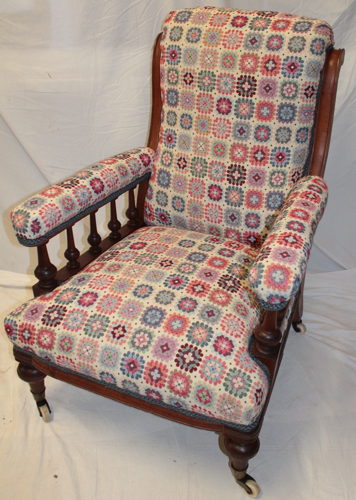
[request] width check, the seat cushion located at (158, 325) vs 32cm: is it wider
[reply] yes
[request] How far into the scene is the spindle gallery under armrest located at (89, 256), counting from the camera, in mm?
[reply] 1907mm
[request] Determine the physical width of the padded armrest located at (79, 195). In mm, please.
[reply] 91mm
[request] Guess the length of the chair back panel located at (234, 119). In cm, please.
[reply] 55.8cm
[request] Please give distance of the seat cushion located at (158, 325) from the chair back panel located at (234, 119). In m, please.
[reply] 0.566m
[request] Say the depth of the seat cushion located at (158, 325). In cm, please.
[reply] 159.9cm
